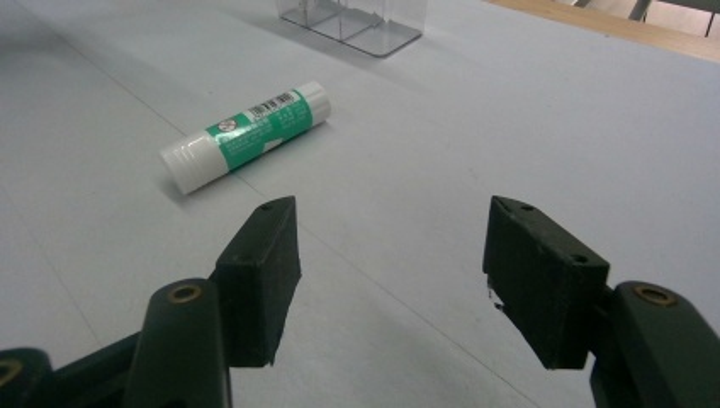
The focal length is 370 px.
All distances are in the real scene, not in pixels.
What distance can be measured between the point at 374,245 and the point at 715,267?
0.150m

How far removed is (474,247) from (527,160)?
71 mm

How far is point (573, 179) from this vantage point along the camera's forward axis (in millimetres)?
197

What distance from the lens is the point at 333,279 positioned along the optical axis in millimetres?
161

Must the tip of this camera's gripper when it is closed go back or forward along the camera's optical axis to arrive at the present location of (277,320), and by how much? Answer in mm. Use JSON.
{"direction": "back", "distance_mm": 33}

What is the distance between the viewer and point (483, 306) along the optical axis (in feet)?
0.495

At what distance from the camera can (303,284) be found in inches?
6.28

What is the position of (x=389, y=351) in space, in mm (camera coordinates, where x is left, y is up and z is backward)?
(-12, -56, -140)

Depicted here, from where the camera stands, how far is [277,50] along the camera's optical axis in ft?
0.979

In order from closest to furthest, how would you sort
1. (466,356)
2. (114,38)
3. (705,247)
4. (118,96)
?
(466,356) < (705,247) < (118,96) < (114,38)

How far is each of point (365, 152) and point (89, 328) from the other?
6.08 inches

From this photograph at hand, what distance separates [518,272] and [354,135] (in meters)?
0.156

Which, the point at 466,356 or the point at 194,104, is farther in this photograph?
the point at 194,104

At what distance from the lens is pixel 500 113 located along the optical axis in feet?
0.773

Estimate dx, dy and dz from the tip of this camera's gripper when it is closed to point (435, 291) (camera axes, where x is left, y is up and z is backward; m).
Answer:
(-0.024, -0.029, -0.043)

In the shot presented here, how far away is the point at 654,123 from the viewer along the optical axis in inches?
8.92

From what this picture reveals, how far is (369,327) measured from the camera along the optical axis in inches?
5.77

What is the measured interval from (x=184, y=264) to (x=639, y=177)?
0.774 feet

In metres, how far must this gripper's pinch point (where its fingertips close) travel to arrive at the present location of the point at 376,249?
0.059

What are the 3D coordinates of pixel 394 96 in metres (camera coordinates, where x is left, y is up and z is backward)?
(-0.025, 0.074, -0.251)

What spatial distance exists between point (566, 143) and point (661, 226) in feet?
0.216

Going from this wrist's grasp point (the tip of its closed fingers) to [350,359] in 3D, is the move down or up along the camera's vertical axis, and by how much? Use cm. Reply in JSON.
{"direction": "down", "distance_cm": 5.0}

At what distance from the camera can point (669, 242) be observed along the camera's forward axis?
0.170m

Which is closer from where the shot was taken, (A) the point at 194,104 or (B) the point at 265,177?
(B) the point at 265,177

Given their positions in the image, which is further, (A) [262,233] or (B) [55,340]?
(B) [55,340]

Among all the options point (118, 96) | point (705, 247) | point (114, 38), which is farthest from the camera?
point (114, 38)

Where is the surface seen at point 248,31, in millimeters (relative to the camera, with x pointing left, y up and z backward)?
(96, 152, -323)
